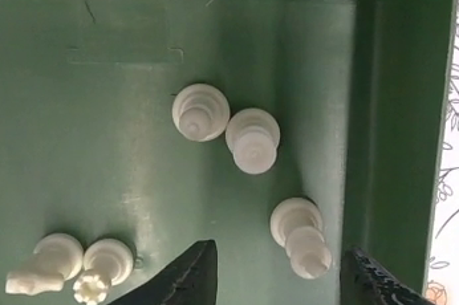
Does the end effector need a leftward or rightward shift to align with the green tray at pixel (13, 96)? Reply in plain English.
Going by the photo, left.
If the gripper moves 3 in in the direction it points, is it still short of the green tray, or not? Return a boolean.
False
